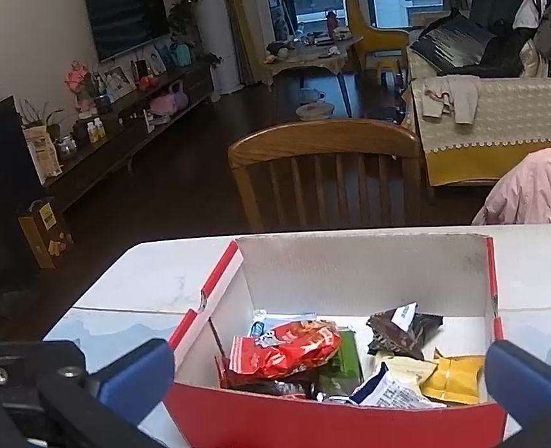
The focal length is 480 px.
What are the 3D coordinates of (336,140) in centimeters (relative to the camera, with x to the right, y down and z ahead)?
(13.7, -19.1, 107.9)

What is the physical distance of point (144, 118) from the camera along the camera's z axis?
3600mm

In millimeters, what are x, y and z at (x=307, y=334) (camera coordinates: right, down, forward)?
(29, 102, 435)

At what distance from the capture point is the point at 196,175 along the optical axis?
3.078 metres

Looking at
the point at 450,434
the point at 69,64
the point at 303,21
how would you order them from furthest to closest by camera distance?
the point at 303,21 > the point at 69,64 > the point at 450,434

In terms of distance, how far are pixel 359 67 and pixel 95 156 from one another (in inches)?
105.27

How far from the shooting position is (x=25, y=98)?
2734 millimetres

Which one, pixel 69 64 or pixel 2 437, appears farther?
pixel 69 64

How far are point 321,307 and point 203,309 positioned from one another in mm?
154

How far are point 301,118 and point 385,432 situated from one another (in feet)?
10.473

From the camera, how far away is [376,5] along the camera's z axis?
4.570 meters

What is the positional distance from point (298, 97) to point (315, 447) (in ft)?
12.305

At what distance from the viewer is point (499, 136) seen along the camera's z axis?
185.2 centimetres

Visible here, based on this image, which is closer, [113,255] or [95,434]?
[95,434]

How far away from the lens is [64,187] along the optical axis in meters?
2.664

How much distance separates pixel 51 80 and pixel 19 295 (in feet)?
5.094

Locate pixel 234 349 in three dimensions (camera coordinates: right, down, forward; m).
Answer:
(-0.041, 0.122, 0.458)

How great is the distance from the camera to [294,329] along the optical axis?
1.520 ft

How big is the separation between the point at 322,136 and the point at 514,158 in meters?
1.209

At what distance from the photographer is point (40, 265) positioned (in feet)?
7.882

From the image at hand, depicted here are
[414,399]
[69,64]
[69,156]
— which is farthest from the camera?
[69,64]

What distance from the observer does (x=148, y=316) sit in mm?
627

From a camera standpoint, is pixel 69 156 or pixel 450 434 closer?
pixel 450 434
